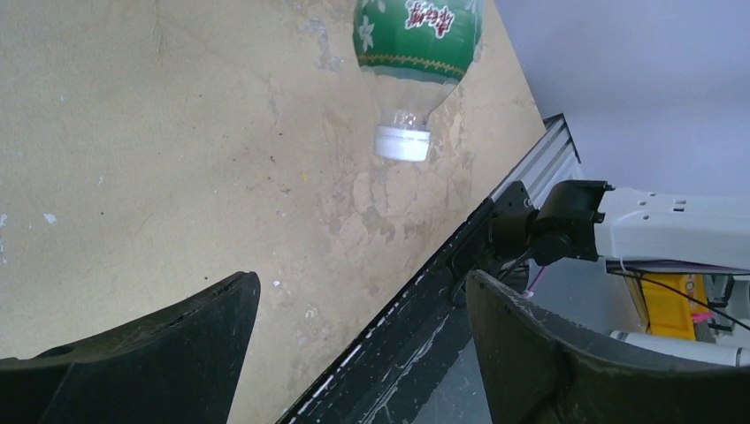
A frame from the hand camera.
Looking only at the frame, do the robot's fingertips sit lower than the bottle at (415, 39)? yes
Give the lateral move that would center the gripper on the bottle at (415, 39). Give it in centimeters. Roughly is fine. right 2 cm
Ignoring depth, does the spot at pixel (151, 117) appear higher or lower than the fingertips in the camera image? higher
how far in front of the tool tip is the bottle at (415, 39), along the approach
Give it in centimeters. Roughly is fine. 9 cm
